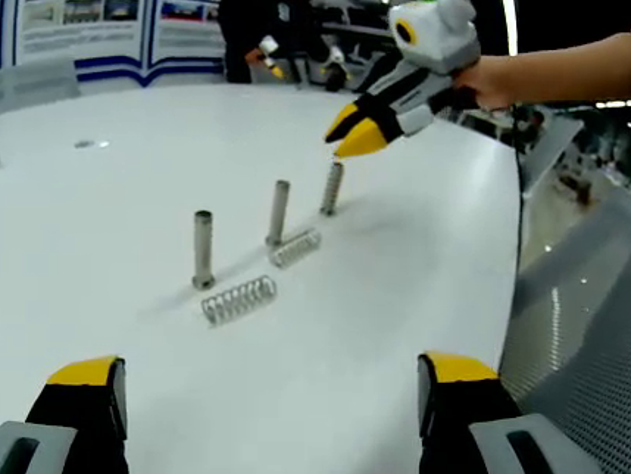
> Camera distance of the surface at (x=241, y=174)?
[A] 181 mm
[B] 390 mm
B
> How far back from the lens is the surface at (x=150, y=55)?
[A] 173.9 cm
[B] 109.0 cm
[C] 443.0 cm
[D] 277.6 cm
A
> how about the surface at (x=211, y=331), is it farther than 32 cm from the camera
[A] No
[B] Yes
A
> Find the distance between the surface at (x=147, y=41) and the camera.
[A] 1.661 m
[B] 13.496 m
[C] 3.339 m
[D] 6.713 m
A
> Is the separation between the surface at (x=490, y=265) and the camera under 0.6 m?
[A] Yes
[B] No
A
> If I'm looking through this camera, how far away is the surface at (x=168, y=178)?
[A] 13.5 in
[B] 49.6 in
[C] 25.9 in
A
